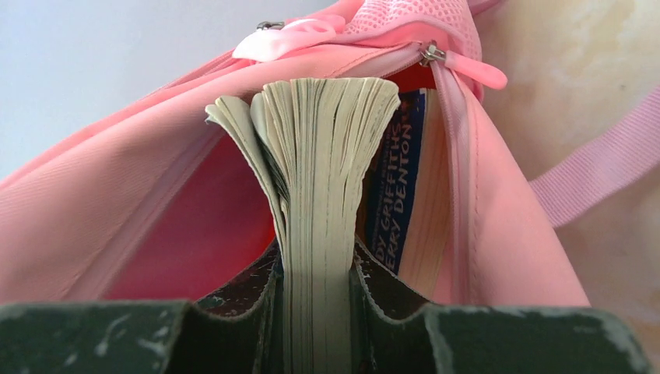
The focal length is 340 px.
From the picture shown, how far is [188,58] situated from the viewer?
19.19 inches

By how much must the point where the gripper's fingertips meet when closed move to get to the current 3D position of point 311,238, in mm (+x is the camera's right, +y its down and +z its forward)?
(-1, -6, -52)

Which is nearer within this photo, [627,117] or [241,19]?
[627,117]

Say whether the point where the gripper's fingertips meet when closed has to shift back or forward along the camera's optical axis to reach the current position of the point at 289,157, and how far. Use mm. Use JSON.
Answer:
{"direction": "back", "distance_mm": 50}

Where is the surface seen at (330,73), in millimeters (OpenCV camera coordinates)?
(0, -42, 122)

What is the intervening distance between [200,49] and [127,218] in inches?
17.89

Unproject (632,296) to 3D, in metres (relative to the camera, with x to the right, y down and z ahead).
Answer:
(0.115, 0.041, 0.126)

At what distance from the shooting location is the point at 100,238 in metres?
0.108

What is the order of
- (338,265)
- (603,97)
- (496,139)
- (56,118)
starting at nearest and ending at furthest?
1. (338,265)
2. (496,139)
3. (603,97)
4. (56,118)

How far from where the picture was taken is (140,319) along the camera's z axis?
0.107ft

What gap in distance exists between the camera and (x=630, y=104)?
5.52 inches

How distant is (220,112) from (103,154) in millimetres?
39

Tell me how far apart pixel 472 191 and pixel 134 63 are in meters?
0.505

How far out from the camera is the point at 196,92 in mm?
112

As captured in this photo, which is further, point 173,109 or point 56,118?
point 56,118

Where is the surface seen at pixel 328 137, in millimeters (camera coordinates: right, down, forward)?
(0, -16, 101)

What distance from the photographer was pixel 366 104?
0.334 ft

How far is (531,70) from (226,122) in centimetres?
17.6

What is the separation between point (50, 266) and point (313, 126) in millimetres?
90

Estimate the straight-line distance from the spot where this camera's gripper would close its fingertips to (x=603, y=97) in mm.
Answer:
142

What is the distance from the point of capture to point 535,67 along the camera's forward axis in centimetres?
18.6

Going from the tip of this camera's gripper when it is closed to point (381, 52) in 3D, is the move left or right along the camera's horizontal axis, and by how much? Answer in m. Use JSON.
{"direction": "right", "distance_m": 0.024}

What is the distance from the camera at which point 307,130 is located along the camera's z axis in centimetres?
10.1

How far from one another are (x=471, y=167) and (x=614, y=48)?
0.099 metres

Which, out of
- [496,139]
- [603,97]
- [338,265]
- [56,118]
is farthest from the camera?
[56,118]

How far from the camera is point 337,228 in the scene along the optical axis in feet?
0.324

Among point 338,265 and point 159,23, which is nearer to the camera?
point 338,265
